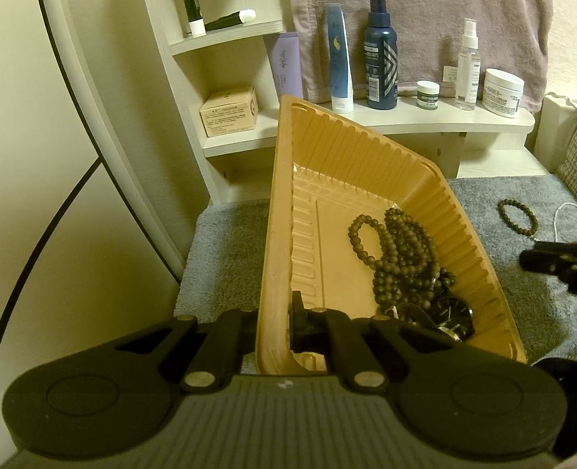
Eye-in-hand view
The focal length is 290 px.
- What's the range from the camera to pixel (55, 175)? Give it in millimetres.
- About 271 mm.
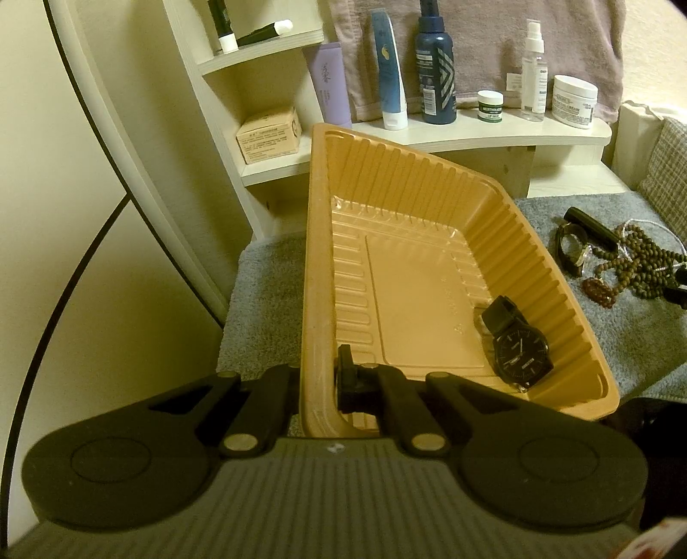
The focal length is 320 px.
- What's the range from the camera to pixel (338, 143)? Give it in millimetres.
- About 272 mm.
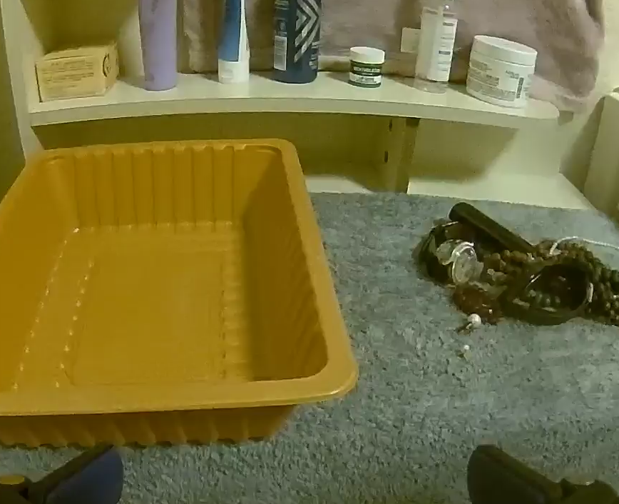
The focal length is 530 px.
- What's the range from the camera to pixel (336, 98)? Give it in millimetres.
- About 443 mm.
